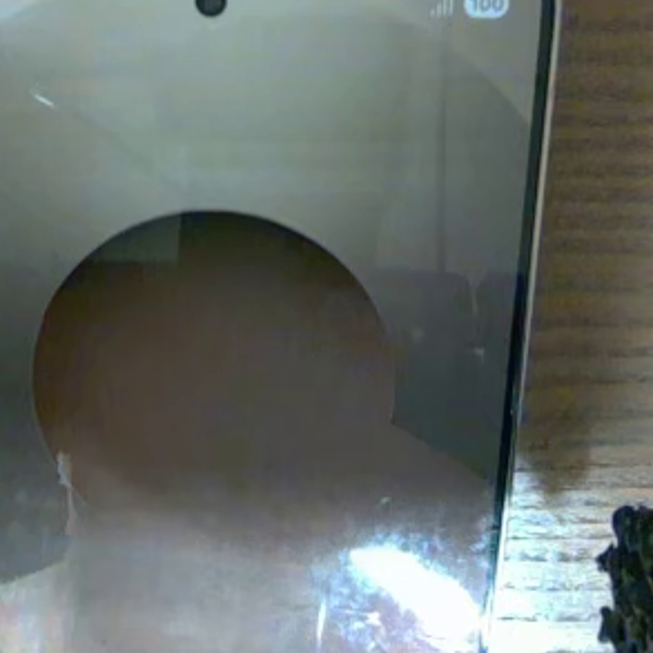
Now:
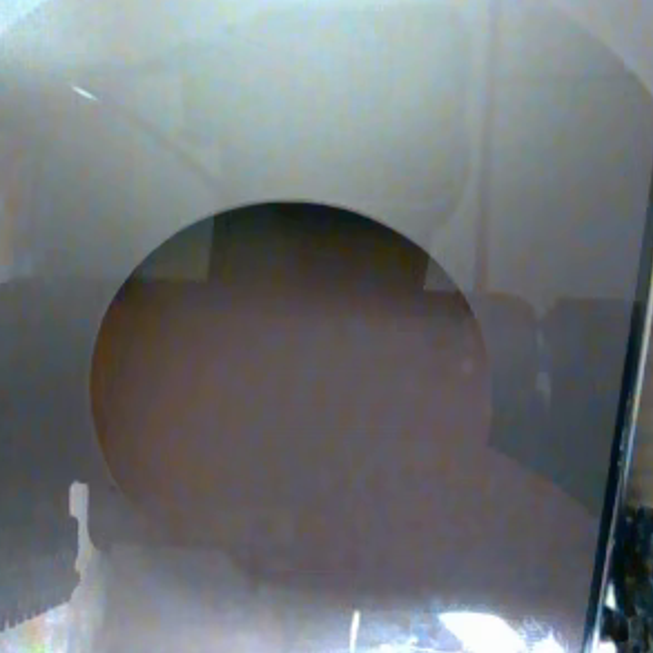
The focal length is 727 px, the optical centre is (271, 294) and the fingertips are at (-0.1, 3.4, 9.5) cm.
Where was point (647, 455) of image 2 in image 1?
[540, 431]
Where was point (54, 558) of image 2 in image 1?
[6, 542]
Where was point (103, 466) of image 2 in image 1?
[47, 456]
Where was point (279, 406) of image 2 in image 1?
[208, 392]
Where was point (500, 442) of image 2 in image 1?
[402, 421]
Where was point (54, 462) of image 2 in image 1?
[5, 449]
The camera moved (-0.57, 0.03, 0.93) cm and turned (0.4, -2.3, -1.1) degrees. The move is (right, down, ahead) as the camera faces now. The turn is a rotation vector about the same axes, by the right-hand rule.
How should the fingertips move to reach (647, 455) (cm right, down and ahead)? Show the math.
In image 1: (540, 431)
Lens distortion: small
With the camera's turn undone = (540, 431) rotated by (-0.4, 2.3, 1.1) degrees = (571, 444)
Disparity in x = 571 - 647 = -76 px
Pixels from centre = 571 - 271 = 300 px
Depth = (focal length × move right - pixels from centre × move ahead) / disparity = (727 × (-0.57) - 300 × 0.93) / (-76) = (-414.39 - 279) / (-76) = -693.39 / (-76) = 9.1 cm
Right of the camera = (x - centre x) × depth / focal length = (647 - 271) × 9.1 / 727 = 4.7 cm
Down from the camera = (y - centre y) × depth / focal length = (455 - 294) × 9.1 / 727 = 2.0 cm
Offset = (right, down, depth) - fingertips = (4.7, 2.0, 9.1) - (-0.1, 3.4, 9.5) = (4.8, -1.4, -0.4) cm
Between the fingers? maybe
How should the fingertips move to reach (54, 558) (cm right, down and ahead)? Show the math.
In image 1: (6, 542)
Lens distortion: small
With the camera's turn undone = (6, 542) rotated by (-0.4, 2.3, 1.1) degrees = (33, 539)
Disparity in x = 33 - 54 = -21 px
Pixels from centre = 33 - 271 = -238 px
Depth = (focal length × move right - pixels from centre × move ahead) / disparity = (727 × (-0.57) - (-238) × 0.93) / (-21) = (-414.39 - (-221.34)) / (-21) = -193.05 / (-21) = 9.2 cm
Right of the camera = (x - centre x) × depth / focal length = (54 - 271) × 9.2 / 727 = -2.7 cm
Down from the camera = (y - centre y) × depth / focal length = (558 - 294) × 9.2 / 727 = 3.3 cm
Offset = (right, down, depth) - fingertips = (-2.7, 3.3, 9.2) - (-0.1, 3.4, 9.5) = (-2.6, -0.1, -0.3) cm
Between the fingers? maybe
